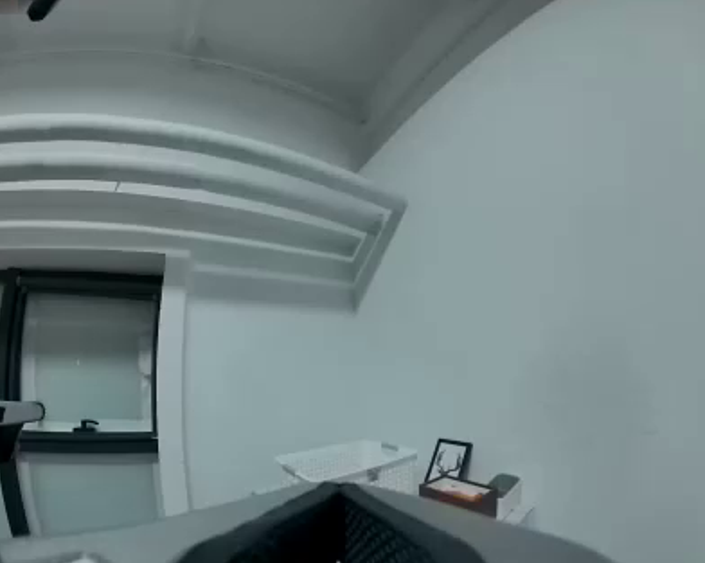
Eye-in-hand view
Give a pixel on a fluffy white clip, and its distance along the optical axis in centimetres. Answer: I don't see any fluffy white clip in this image.
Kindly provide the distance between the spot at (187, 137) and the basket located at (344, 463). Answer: The distance is about 128.9 cm.
